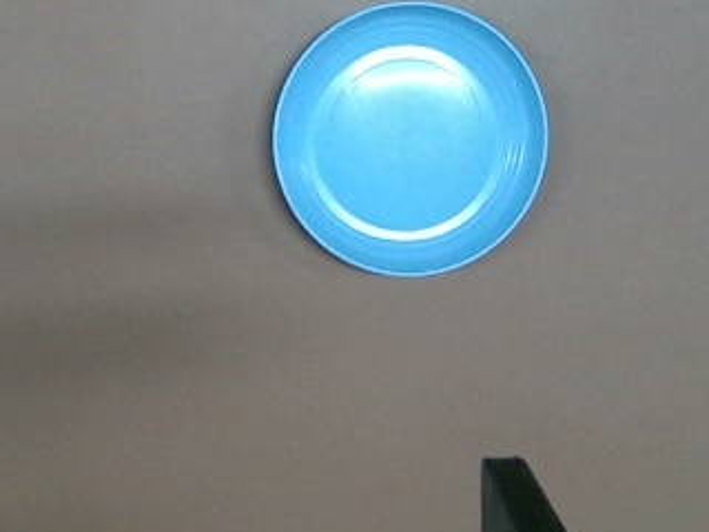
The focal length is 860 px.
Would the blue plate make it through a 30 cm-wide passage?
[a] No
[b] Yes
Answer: [b]
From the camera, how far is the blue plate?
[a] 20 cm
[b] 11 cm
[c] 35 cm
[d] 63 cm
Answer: [d]
